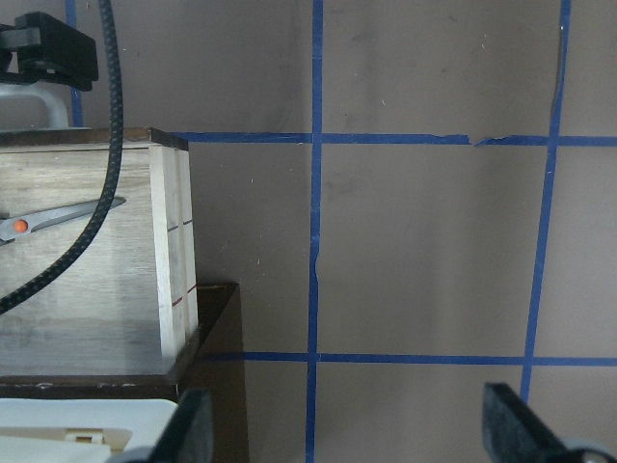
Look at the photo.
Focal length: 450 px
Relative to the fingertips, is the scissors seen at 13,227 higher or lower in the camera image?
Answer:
higher
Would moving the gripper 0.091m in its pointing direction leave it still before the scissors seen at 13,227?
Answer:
yes
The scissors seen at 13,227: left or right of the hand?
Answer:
left
